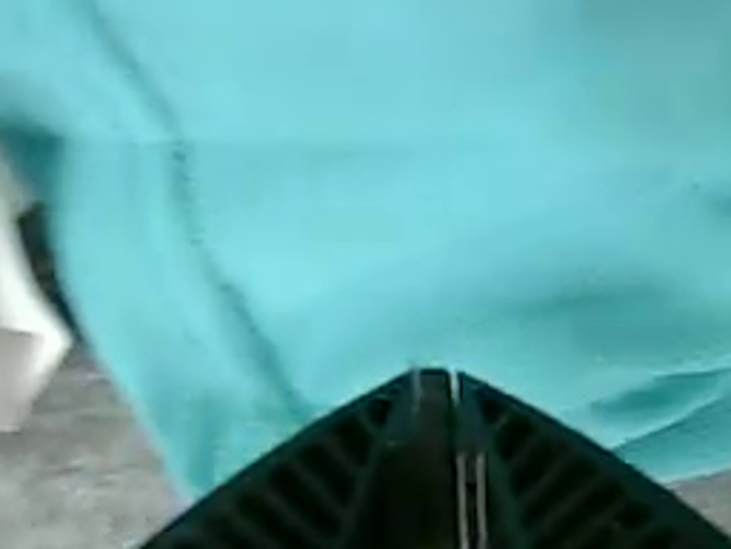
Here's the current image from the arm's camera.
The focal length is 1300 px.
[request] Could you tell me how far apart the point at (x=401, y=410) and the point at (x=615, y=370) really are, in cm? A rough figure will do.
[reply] 6 cm
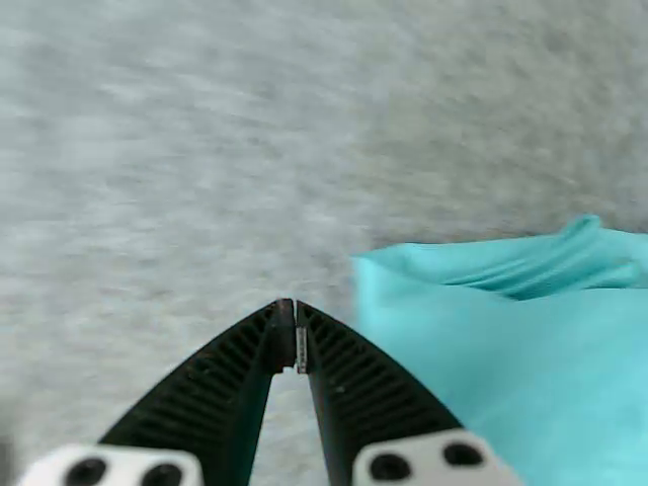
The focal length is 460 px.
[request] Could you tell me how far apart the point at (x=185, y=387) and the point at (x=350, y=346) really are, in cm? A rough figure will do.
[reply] 4 cm
